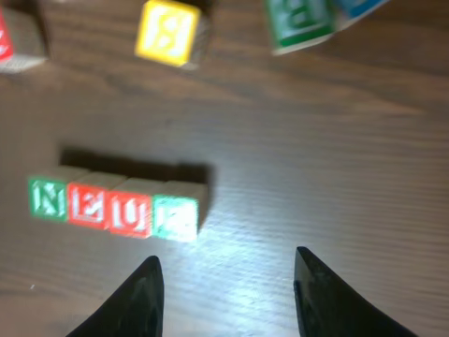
Prompt: How far do the fingertips need to slide left or right to match up with the cube at x=1, y=33, in mm?
Response: Should be 136 millimeters to the left.

Prompt: Do the fingers need to come up or go down in the wrist cam's view to aim at the cube at x=1, y=33?
Response: Direction: up.

Prompt: remaining fingertip advance to the cube at x=1, y=33, in mm?
Response: About 130 millimeters along the axis.

